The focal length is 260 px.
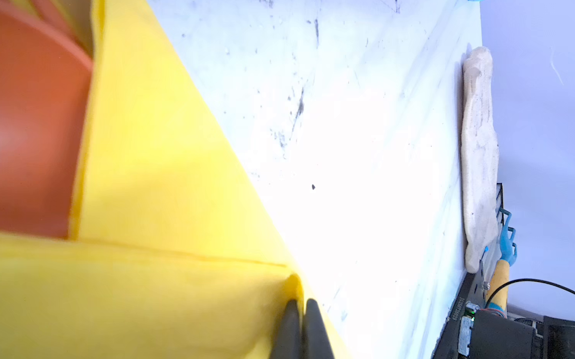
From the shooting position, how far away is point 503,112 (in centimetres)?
42.9

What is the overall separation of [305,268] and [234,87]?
8.0cm

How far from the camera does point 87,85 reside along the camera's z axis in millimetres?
60

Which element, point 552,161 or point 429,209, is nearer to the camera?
point 429,209

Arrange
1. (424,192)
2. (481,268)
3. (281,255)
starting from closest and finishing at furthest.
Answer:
(281,255) → (424,192) → (481,268)

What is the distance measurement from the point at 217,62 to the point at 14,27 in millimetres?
48

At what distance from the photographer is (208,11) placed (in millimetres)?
86

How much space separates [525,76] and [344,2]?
44.1 centimetres

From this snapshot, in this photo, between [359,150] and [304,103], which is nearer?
[304,103]

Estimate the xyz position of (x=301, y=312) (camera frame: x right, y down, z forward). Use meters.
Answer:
(0.005, 0.041, 0.088)

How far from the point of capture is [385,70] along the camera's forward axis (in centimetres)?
16.9

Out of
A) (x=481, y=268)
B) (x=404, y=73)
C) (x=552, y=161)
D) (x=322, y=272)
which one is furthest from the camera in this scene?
(x=552, y=161)

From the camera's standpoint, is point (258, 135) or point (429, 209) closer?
point (258, 135)

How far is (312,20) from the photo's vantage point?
12.0cm

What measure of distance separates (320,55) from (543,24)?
459 millimetres

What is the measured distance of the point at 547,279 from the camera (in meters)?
0.499

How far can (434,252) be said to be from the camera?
9.33 inches

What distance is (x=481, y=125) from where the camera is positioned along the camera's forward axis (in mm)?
306

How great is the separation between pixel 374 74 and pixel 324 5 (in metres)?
0.053

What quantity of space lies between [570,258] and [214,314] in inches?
26.45

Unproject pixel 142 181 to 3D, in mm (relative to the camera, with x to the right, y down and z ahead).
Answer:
(-36, 0, 68)

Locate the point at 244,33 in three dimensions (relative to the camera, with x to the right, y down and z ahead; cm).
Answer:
(-1.6, -5.1, 9.6)

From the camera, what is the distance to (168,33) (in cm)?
7.9
